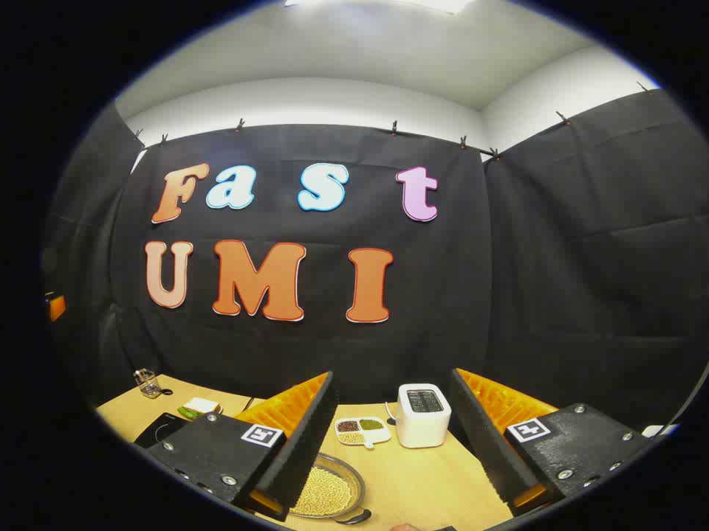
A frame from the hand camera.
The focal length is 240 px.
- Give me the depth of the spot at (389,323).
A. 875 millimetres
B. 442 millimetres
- A
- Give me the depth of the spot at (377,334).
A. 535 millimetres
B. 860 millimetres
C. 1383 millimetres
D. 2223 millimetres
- B
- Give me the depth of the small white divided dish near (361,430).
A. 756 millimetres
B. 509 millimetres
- B
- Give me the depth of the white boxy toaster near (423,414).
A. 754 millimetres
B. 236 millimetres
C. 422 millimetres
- C
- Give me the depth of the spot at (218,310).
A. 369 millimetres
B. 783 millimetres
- B
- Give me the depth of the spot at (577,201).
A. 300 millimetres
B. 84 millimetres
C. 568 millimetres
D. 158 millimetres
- C
